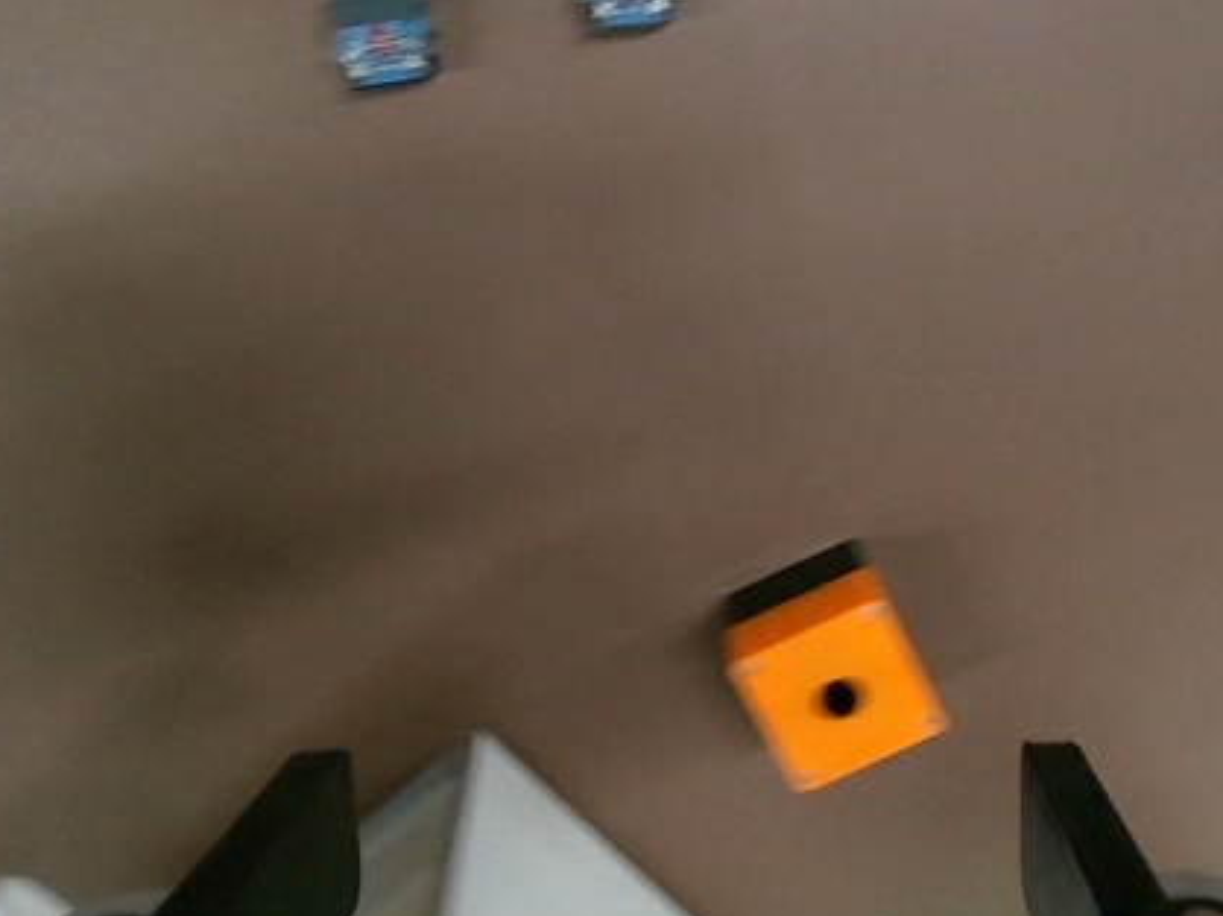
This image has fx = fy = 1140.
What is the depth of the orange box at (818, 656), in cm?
52.4
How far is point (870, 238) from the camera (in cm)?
51.6
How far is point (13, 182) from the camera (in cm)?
47.2
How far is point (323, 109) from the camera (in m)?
0.477
